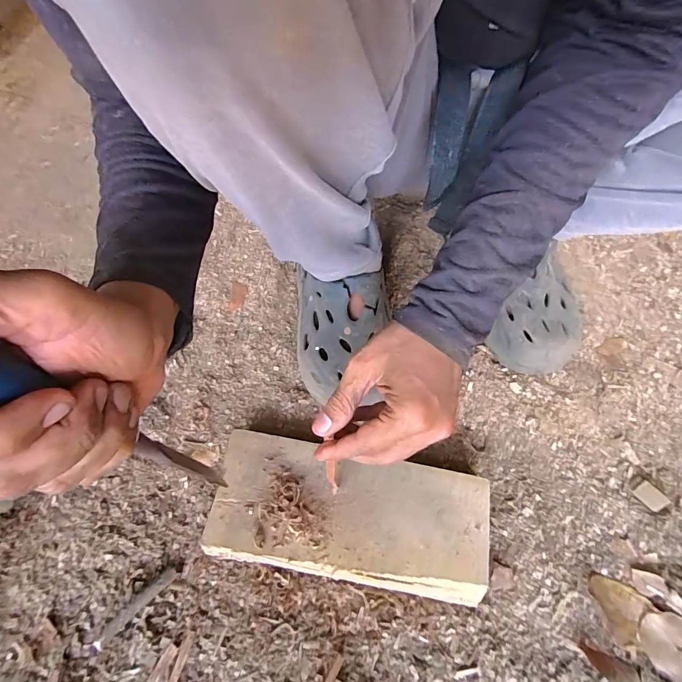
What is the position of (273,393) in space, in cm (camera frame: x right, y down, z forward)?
(-8.0, 6.2, 44.8)

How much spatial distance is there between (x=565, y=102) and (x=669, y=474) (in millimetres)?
412

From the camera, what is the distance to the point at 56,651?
0.332m

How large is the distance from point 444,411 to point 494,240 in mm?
125

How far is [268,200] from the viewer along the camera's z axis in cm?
20.7

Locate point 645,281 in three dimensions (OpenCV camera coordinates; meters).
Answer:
(0.435, -0.085, 0.540)

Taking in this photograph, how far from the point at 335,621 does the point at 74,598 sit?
0.245m

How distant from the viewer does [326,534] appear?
13.51 inches

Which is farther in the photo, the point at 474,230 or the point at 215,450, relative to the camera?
the point at 215,450

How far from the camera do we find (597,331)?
1.630 ft

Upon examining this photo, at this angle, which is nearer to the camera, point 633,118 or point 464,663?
point 633,118

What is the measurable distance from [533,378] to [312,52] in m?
0.424

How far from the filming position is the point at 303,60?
13.1cm

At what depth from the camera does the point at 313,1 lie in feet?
0.371

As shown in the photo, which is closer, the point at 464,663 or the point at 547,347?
the point at 464,663

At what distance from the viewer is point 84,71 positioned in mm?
257

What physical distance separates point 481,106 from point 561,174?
0.098 meters

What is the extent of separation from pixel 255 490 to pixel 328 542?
0.279 feet

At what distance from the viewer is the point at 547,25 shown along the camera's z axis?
27.0cm

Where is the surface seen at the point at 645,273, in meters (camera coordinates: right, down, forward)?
(0.442, -0.097, 0.548)

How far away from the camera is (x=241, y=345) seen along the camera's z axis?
490 millimetres
